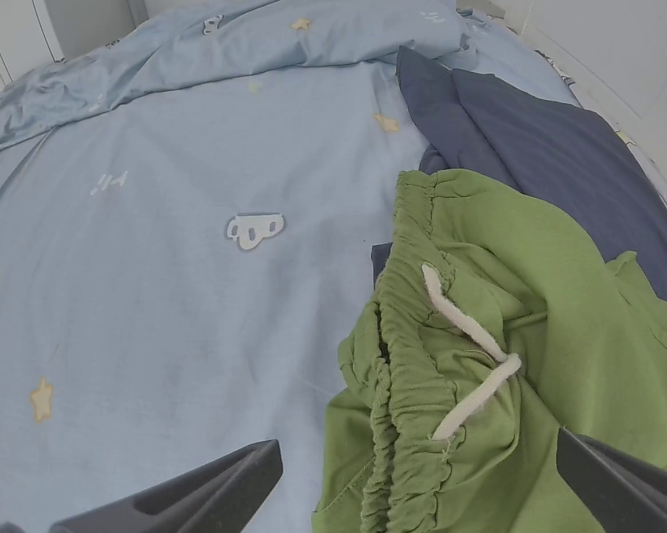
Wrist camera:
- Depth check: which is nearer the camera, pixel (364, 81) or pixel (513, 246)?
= pixel (513, 246)
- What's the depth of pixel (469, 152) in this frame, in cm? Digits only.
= 27.6
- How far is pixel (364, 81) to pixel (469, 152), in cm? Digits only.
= 20.9
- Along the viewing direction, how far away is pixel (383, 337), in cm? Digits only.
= 12.7
